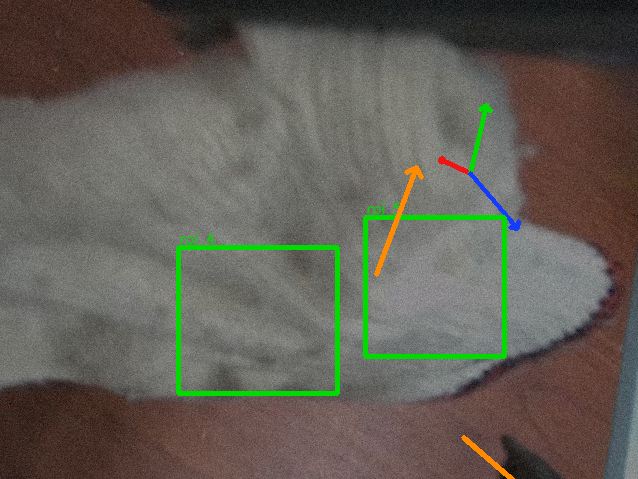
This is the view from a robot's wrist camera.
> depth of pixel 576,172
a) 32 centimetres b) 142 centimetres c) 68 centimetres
a
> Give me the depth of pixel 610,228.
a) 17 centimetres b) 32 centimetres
b
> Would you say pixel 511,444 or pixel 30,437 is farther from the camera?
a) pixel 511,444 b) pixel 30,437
b
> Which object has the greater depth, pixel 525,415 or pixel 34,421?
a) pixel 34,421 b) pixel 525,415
b
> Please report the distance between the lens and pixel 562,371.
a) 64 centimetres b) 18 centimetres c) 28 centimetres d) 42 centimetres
c
